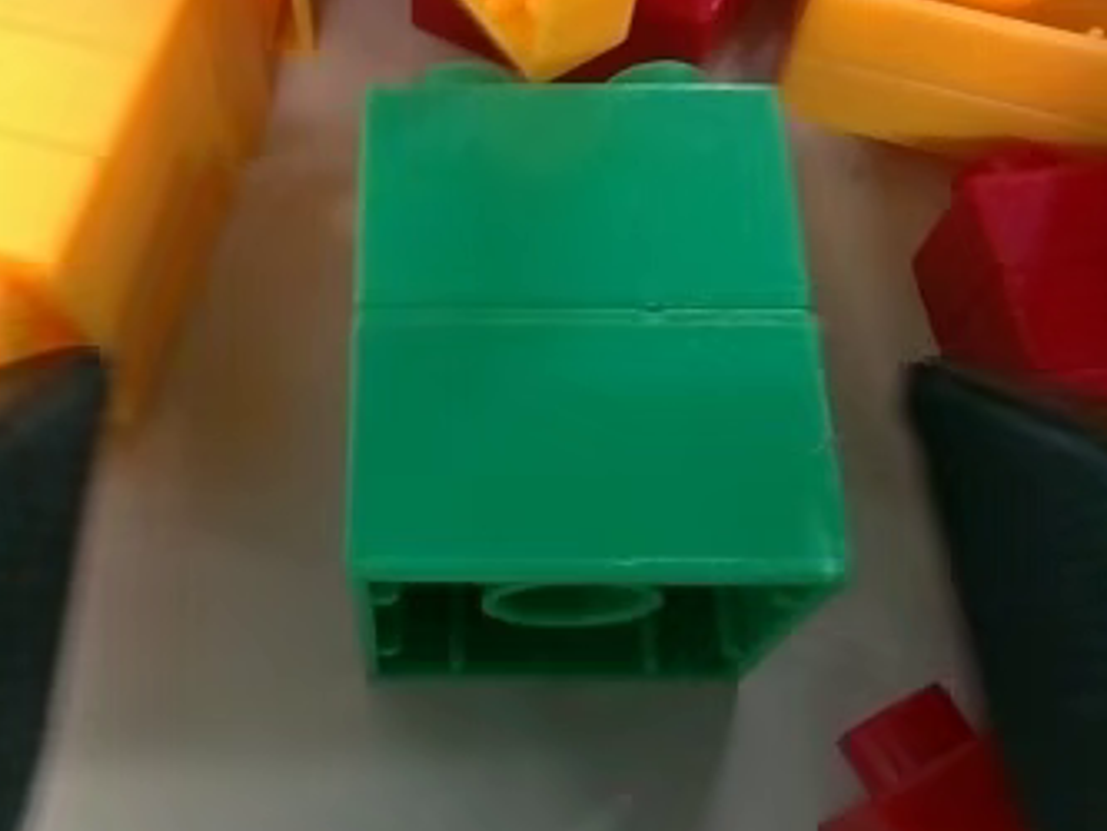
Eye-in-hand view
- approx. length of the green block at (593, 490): 4.5 centimeters.
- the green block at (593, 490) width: 3.2 centimeters.
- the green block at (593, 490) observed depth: 8.6 centimeters.
